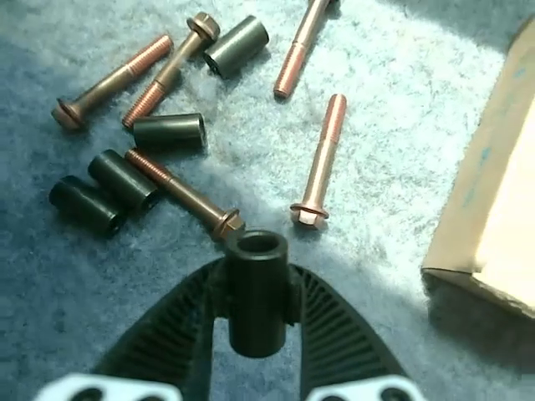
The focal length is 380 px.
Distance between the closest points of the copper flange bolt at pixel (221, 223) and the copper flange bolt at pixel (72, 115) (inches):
1.0
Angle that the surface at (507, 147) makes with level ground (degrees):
89
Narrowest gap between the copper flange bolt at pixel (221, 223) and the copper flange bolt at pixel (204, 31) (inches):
0.5
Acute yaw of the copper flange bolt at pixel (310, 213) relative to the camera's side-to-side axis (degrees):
70
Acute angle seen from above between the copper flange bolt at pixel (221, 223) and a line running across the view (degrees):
42
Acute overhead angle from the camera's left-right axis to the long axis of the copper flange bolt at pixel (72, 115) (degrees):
48
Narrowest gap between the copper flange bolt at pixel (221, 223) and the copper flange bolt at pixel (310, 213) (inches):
0.9
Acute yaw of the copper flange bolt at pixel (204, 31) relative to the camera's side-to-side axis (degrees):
47
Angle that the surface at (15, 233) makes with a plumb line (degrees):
90
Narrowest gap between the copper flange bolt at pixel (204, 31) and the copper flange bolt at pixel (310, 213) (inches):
2.7
